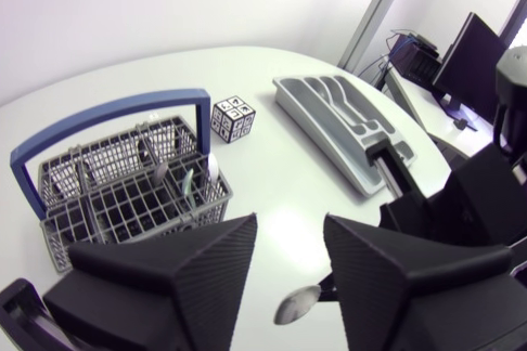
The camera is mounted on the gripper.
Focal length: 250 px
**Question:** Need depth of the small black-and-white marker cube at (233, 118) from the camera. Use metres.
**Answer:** 0.437

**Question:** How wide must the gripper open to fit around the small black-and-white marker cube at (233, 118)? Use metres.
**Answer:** 0.088

